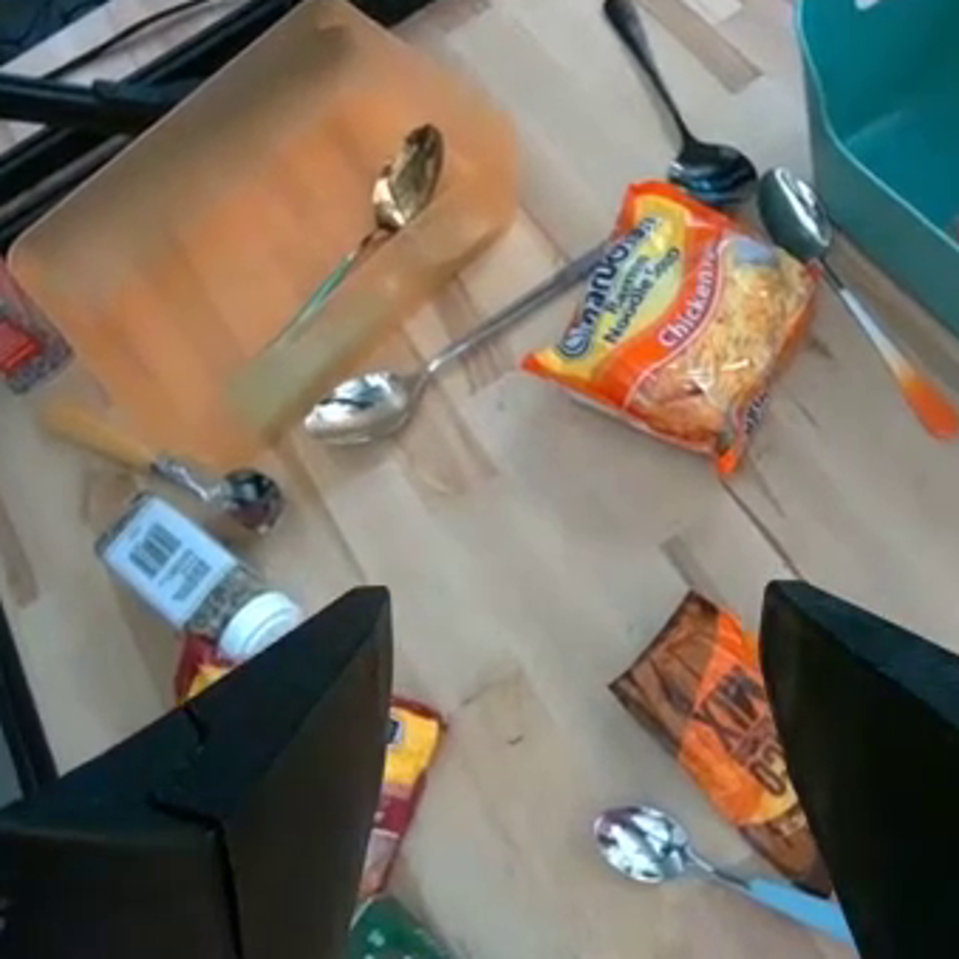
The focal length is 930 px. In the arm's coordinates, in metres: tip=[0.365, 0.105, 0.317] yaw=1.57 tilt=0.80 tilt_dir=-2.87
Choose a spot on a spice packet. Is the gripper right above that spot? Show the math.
Spice packet: at (725, 717)
Where the gripper would land: (737, 806)
Offset right in the picture ~ -0.001 m
Offset up in the picture ~ 0.036 m
Picture right, in the arm's axes = (cos(yaw), sin(yaw)) = (cos(1.57), sin(1.57)) = (0.001, 1.000)
Picture up, in the arm's axes = (-sin(yaw), cos(yaw)) = (-1.000, 0.001)
Move = offset right * picture right + offset up * picture up = -0.001 * (0.001, 1.000) + 0.036 * (-1.000, 0.001) = (-0.036, -0.001) m
Goal = tip + move = (0.365, 0.105) + (-0.036, -0.001) = (0.329, 0.104) m
Distance to move = sqrt((-0.036)**2 + (-0.001)**2) = 0.036 m
Lined up (within 0.02 m)? 0.036 >= 0.02, so no
